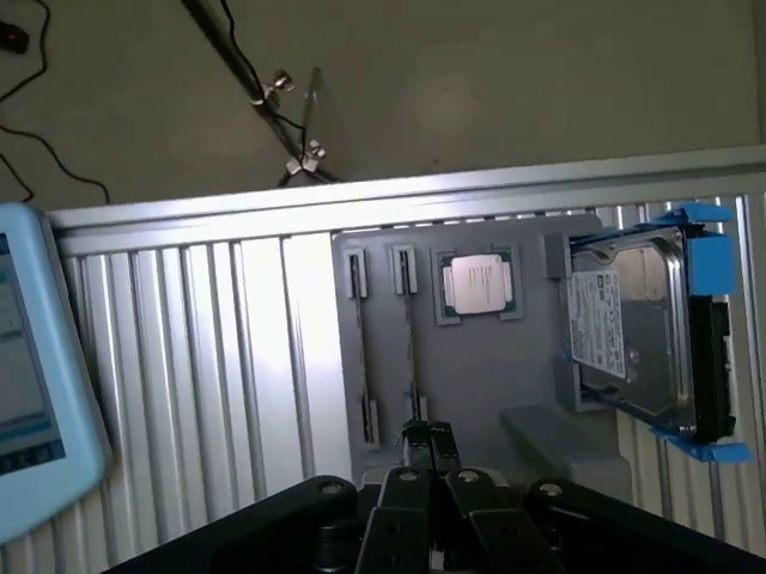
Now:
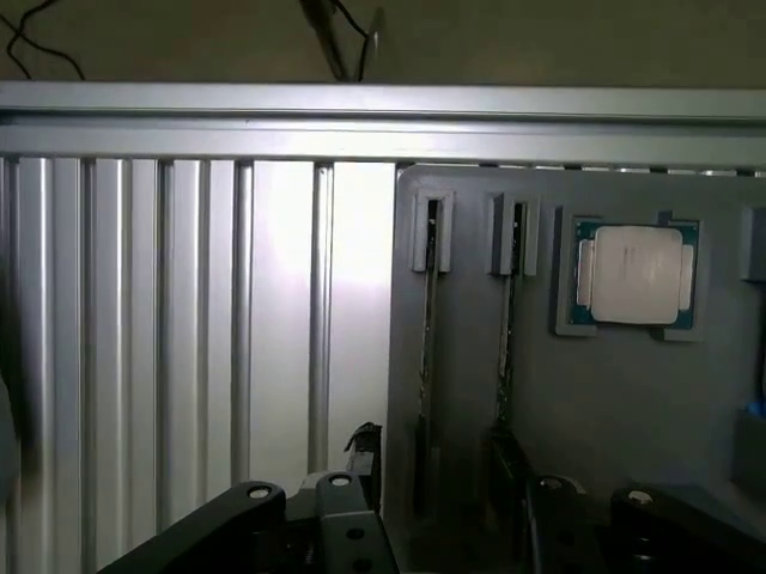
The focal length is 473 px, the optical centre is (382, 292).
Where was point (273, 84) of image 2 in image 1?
[247, 192]
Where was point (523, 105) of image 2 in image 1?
[403, 188]
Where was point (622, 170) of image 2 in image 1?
[468, 220]
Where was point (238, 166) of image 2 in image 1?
[231, 245]
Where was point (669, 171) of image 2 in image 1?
[496, 218]
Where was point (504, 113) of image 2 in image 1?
[392, 194]
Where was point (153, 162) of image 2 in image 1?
[176, 249]
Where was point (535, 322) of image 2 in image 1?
[426, 319]
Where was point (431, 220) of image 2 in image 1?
[353, 267]
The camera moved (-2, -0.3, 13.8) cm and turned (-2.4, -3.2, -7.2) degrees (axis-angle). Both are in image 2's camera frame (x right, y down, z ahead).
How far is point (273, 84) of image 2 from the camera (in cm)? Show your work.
Same point in image 1: (247, 192)
Lens distortion: small
Without the rotation = (247, 192) rotated by (2.4, 3.2, 7.2) degrees = (289, 158)
Shift in y = 158 - 84 = 74 px
Pixels from centre = 158 - 292 = -134 px
Depth = (focal length * move down - pixels from centre * move ahead) / shift = (473 * (-0.3) - (-134) * 13.8) / 74 = (-141.9 - (-1849.2)) / 74 = 1707.3 / 74 = 23.1 cm
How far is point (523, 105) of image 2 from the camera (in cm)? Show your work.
Same point in image 1: (403, 188)
Lens distortion: small
Without the rotation = (403, 188) rotated by (2.4, 3.2, 7.2) degrees = (444, 172)
Shift in x = 444 - 523 = -79 px
Pixels from centre = 444 - 382 = 62 px
Depth = (focal length * move right - pixels from centre * move ahead) / shift = (473 * (-2) - 62 * 13.8) / (-79) = (-946 - 855.6) / (-79) = -1801.6 / (-79) = 22.8 cm
